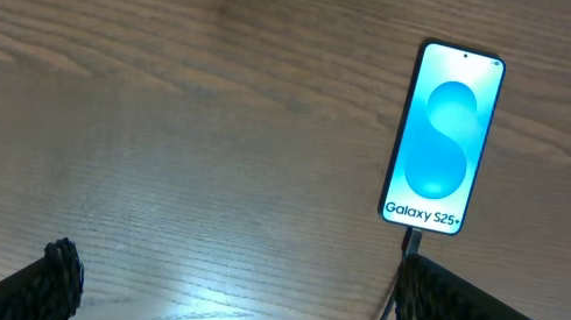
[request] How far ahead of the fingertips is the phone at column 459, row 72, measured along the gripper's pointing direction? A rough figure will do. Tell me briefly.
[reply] Still 0.24 metres.
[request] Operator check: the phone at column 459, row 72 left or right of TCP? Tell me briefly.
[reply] Right, no doubt.
